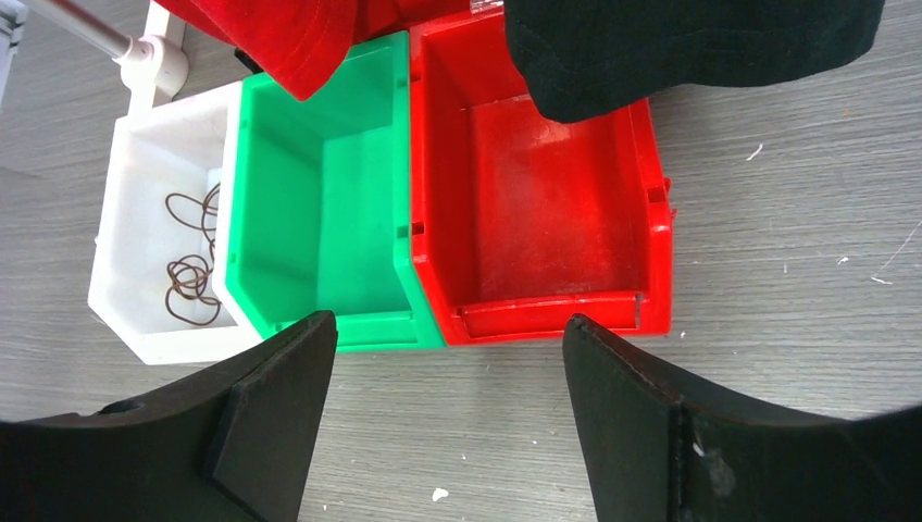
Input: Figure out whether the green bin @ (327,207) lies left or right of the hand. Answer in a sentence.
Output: Compared with the jaws, the green bin @ (327,207) is off to the left.
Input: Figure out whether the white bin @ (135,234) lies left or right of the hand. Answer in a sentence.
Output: Compared with the jaws, the white bin @ (135,234) is off to the left.
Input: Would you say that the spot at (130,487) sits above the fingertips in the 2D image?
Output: No.
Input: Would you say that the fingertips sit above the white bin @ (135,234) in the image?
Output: No.
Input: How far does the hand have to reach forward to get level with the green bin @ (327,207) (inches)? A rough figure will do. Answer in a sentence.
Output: Depth-wise, along the approach, the green bin @ (327,207) lies in front of the fingers by 7 inches.
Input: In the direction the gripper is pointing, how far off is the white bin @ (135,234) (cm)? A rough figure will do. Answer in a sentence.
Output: Projected onto the approach axis, the distance from the fingertips to the white bin @ (135,234) comes to 16 centimetres.
